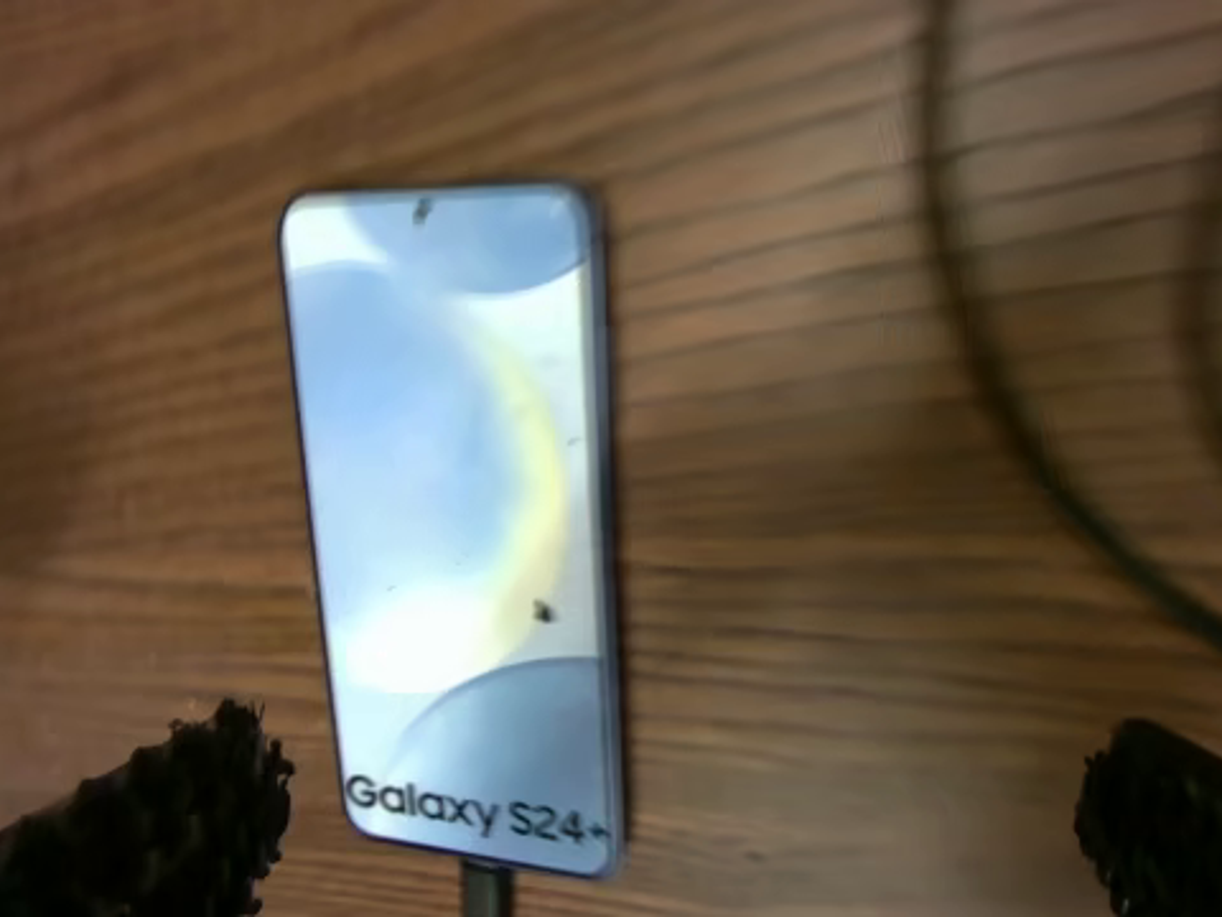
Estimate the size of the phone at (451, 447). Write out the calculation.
Actual size ≈ 15.7 cm
Edges: (439, 189), (470, 856)
Size in the image = √((470 - 439)² + (856 - 189)²) = 668 px
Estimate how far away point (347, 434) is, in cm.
18.8
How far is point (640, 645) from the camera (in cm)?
19.0
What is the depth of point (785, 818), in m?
0.190
